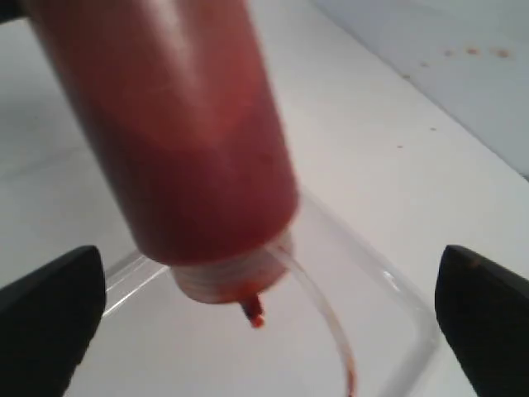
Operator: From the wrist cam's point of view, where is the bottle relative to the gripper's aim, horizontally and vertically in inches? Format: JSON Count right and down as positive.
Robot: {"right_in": -1.0, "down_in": -2.4}
